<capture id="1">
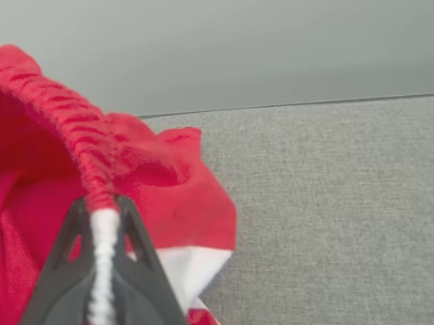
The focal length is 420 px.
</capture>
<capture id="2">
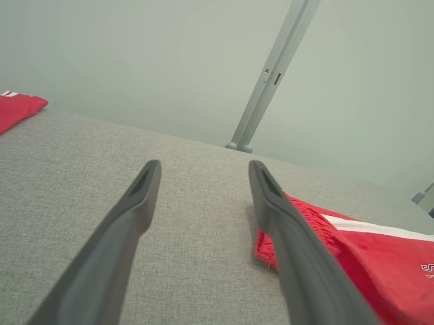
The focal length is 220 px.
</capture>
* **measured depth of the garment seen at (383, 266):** 304 mm
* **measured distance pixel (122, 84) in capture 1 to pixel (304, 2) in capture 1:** 229 mm
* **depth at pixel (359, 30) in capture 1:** 505 mm
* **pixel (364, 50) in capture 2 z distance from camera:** 678 mm
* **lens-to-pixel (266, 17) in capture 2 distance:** 577 mm
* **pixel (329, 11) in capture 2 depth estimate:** 603 mm
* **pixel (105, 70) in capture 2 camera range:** 577 mm
